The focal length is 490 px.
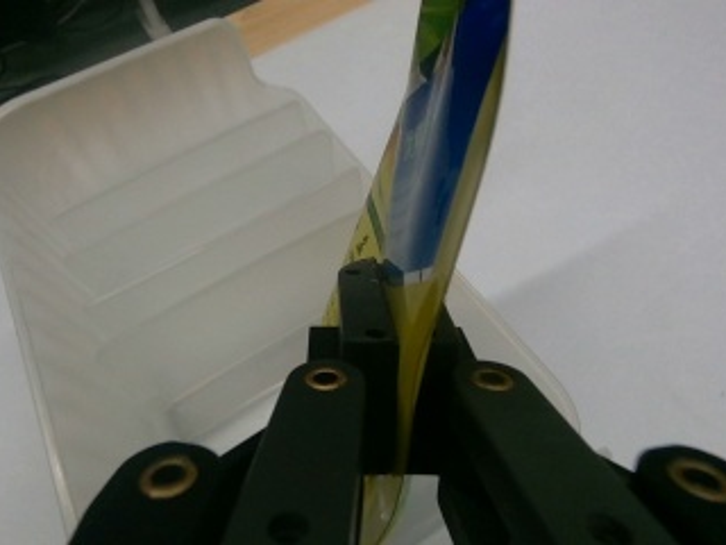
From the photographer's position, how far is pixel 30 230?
0.18m

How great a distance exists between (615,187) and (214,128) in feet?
0.72

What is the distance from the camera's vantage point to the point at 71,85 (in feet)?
0.67

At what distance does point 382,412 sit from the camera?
8.1 cm

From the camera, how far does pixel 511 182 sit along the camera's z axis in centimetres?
28.4

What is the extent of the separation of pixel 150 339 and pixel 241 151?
0.09 m

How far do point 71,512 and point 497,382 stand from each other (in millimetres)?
112

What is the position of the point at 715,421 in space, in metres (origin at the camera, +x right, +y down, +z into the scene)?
(0.147, 0.062, 0.214)

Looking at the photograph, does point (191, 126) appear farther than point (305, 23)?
No

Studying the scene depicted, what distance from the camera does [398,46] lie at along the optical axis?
352mm

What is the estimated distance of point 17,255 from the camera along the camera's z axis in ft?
0.54

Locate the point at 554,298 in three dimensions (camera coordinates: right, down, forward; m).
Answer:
(0.093, 0.013, 0.246)

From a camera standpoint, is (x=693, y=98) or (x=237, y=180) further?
(x=693, y=98)

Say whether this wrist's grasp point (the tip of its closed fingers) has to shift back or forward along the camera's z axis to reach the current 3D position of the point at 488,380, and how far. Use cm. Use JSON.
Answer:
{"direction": "back", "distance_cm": 3.8}

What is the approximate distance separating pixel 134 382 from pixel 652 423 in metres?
0.22

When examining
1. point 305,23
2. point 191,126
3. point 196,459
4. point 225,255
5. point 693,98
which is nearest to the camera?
point 196,459

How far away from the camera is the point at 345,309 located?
0.294 feet

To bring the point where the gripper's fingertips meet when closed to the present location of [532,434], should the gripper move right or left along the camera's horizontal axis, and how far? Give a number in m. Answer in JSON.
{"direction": "right", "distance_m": 0.019}

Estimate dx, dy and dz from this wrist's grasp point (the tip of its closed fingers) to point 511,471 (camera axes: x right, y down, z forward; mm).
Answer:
(15, 15, -57)

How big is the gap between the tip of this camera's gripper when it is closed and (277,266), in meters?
0.12

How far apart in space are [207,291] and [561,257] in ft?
0.58

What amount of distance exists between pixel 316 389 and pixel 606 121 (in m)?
0.30

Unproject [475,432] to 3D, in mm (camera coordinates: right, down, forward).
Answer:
(15, 21, 66)

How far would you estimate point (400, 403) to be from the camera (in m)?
0.08

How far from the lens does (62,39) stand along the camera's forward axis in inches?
58.50

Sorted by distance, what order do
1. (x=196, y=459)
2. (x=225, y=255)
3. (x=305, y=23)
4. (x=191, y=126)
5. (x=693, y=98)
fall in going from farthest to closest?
(x=305, y=23)
(x=693, y=98)
(x=191, y=126)
(x=225, y=255)
(x=196, y=459)
